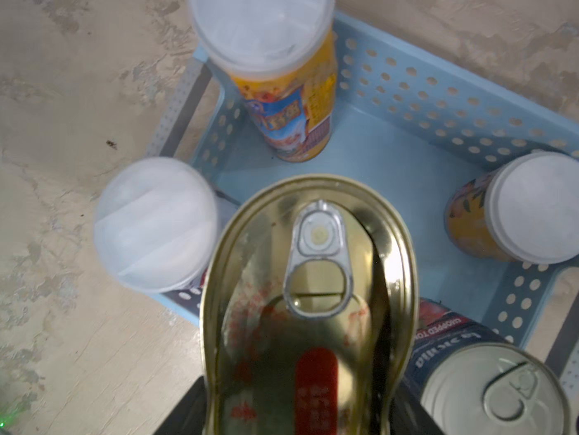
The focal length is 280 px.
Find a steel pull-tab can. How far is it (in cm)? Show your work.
Pixel: (313, 249)
Edges: (202, 330), (415, 330)
Apparent size = 415 - 202 = 213 px
Real size: about 6.3 cm
Distance = focal length * real size / apparent size = 280 * 6.3 / 213 = 8.3 cm
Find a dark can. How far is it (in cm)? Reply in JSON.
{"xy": [487, 390], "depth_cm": 14.2}
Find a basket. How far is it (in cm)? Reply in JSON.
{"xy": [429, 125], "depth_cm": 23.5}
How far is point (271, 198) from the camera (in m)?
0.083
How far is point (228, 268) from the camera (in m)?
0.083
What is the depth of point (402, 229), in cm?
8.3
